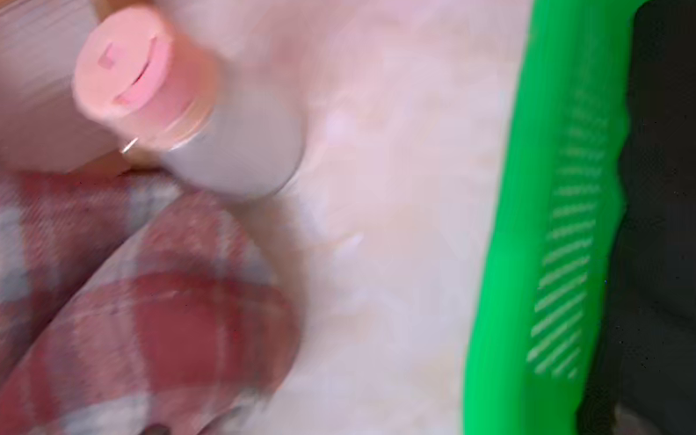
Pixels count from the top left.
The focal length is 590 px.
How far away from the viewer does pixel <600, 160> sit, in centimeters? Pixel <600, 160> sits about 22.7cm away.
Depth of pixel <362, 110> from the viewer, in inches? 13.0in or so.
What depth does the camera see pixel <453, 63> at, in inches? About 12.5in.
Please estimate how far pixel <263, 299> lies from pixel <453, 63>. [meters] 0.154m
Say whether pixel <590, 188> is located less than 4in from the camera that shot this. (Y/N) N
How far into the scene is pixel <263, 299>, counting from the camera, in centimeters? Depth: 29.6cm.
